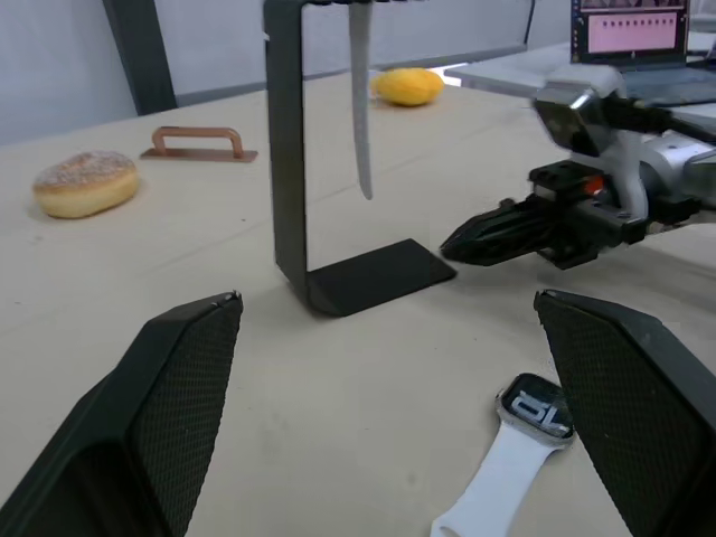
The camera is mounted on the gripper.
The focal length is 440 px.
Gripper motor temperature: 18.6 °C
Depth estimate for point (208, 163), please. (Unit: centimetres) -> 49.5 centimetres.
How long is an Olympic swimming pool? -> 50 metres
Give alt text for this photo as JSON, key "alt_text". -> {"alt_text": "Wrist camera view of a table with a black stand, a smartwatch, a sugar-dusted doughnut, a yellow object and another robot gripper"}
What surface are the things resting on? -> A pale tabletop
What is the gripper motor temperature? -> 18.6 °C
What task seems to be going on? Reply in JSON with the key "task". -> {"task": "robot grippers handling objects on a table, possibly a watch and a hanging strap"}
